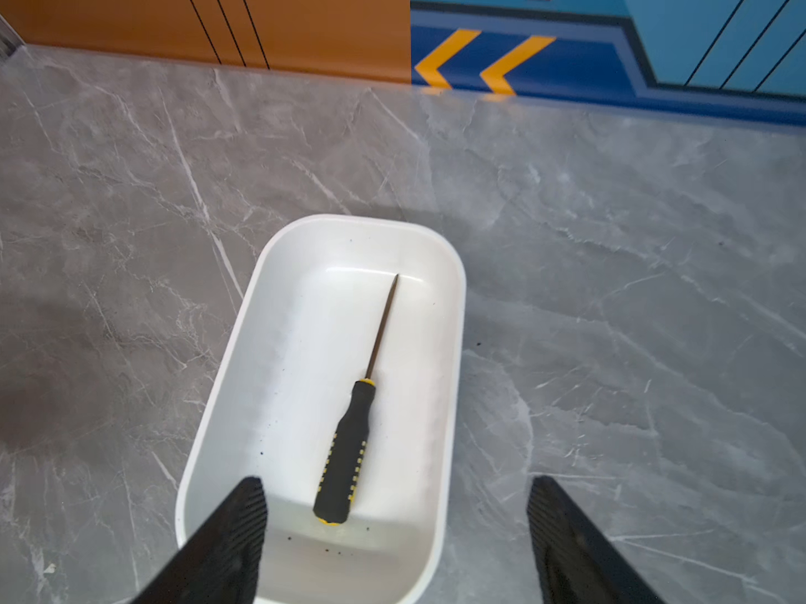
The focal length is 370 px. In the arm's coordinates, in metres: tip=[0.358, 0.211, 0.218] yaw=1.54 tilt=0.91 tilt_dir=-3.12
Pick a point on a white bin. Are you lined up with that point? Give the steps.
White bin: at (347, 574)
Where the gripper would land if it went straight down: (419, 480)
Offset right in the picture: about -0.049 m
Offset up in the picture: about -0.053 m
Picture right, in the arm's axes = (cos(yaw), sin(yaw)) = (cos(1.54), sin(1.54)) = (0.031, 1.000)
Picture up, in the arm's axes = (-sin(yaw), cos(yaw)) = (-1.000, 0.031)
Move = offset right * picture right + offset up * picture up = -0.049 * (0.031, 1.000) + (-0.053) * (-1.000, 0.031) = (0.051, -0.051) m
Goal = tip + move = (0.358, 0.211) + (0.051, -0.051) = (0.409, 0.160) m
Distance to move = sqrt(0.051^2 + (-0.051)^2) = 0.072 m
Lined up (within 0.02 m)? 0.072 >= 0.02, so no
